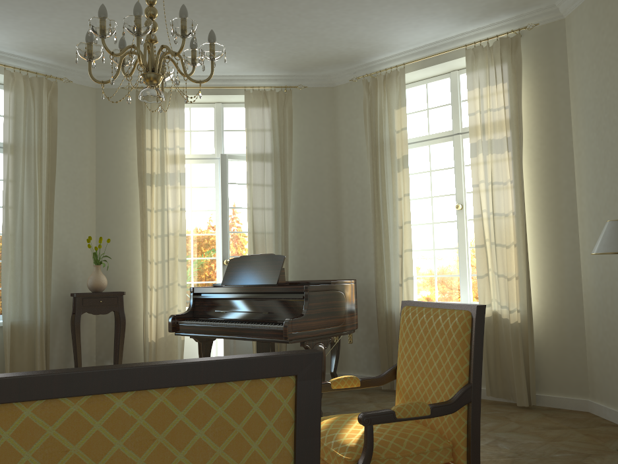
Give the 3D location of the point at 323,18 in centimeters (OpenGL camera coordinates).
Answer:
(13, 197, -541)

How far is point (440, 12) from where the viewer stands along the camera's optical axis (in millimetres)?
5358

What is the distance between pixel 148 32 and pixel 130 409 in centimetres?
214

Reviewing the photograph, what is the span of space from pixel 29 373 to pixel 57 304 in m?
5.88

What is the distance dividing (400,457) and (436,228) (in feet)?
14.2

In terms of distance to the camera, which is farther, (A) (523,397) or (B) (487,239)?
(B) (487,239)

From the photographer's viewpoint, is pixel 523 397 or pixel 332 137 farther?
pixel 332 137

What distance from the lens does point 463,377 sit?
245 centimetres

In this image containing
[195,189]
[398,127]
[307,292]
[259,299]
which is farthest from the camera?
[195,189]

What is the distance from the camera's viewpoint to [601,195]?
478cm

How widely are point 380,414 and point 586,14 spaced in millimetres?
4236

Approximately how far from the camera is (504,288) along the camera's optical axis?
539 cm

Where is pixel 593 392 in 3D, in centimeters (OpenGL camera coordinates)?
(242, -136, -497)

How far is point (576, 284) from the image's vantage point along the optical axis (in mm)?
5136

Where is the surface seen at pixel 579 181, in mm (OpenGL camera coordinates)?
(2367, 439, -5114)

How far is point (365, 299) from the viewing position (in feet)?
21.7

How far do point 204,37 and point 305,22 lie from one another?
1038 millimetres

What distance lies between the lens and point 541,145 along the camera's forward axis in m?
5.39

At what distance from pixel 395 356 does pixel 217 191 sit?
2897 millimetres

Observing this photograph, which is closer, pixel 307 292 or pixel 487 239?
pixel 307 292

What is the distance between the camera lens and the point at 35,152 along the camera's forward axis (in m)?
6.06

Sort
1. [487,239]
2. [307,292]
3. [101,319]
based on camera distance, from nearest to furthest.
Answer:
[307,292] → [487,239] → [101,319]

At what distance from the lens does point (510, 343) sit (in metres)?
5.35
